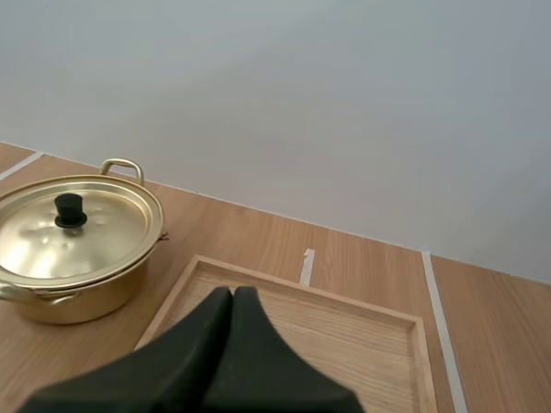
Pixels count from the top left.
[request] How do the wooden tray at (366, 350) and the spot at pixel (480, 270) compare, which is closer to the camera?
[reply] the wooden tray at (366, 350)
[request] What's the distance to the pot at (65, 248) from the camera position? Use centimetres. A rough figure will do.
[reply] 32 centimetres
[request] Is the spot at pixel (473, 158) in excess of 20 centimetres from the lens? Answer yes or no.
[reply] yes
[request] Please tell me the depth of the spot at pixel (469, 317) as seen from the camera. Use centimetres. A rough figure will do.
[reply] 43 centimetres
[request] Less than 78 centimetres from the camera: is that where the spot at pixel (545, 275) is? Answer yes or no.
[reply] yes
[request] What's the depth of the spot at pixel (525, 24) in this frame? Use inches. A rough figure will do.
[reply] 14 inches
